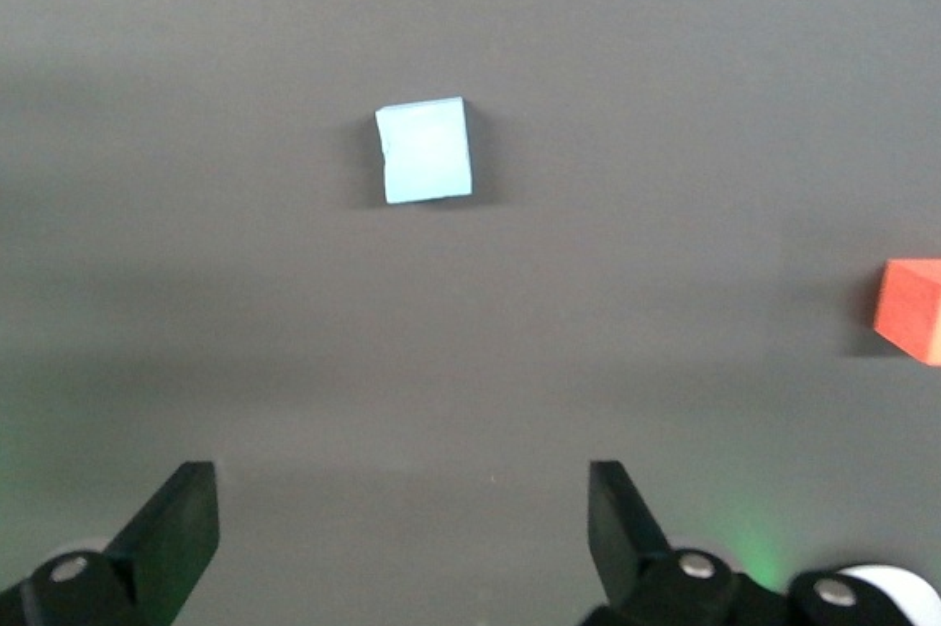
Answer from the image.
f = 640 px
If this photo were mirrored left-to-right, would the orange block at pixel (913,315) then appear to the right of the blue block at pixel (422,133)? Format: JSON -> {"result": "no"}
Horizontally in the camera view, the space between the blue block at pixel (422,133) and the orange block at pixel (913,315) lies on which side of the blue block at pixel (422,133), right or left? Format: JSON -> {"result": "right"}
